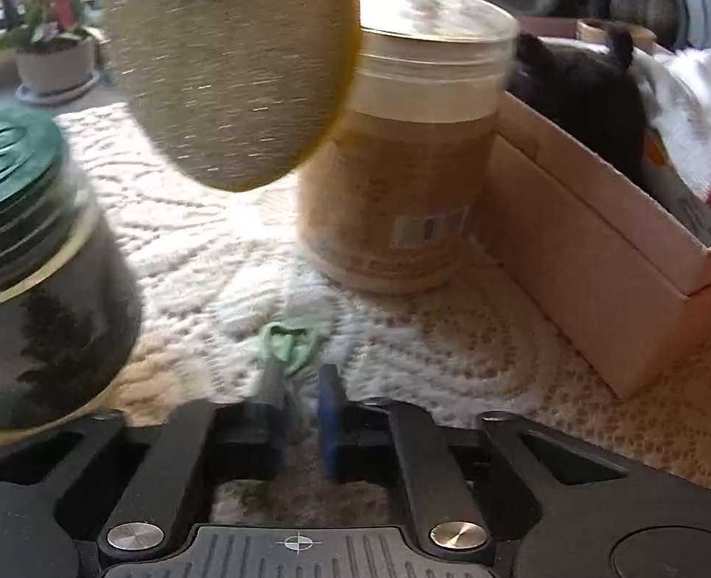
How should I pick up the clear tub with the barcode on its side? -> Grip its sides firmly, keeping it upright.
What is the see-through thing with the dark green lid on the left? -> It is a jar with a screw-on lid.
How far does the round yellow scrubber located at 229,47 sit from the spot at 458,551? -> Around 0.160 metres
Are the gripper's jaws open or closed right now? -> Slightly open.
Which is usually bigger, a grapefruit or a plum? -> A grapefruit.
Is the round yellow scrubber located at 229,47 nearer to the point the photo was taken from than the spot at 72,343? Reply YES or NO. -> NO
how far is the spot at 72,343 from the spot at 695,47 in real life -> Around 1.641 metres
